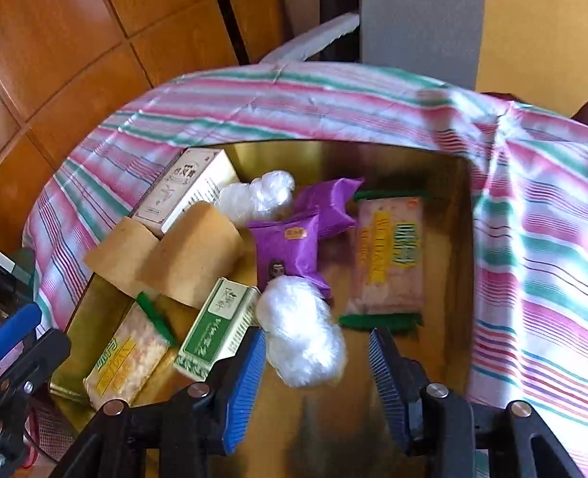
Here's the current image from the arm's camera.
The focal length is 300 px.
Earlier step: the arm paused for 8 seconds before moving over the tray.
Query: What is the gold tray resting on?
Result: The gold tray is resting on a striped cloth.
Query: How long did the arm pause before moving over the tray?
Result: The arm paused for 8 seconds.
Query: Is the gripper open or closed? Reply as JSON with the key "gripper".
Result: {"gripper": "open"}
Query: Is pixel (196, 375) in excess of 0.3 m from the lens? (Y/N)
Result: N
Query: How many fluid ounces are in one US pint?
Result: There are 16 US fluid ounces in one US pint.
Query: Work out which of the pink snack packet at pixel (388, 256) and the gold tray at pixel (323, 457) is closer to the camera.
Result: I'd say the gold tray.
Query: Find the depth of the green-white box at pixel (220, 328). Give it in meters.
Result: Depth: 0.174 m.
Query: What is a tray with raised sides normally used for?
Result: Holding or carrying items
